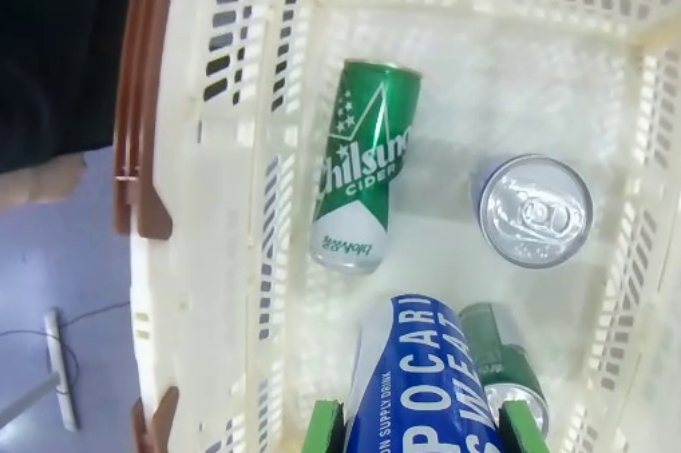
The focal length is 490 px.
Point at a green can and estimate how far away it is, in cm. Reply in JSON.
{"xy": [377, 92], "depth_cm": 27.1}
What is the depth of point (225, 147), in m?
0.213
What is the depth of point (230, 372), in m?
0.261
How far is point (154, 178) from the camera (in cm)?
15.5
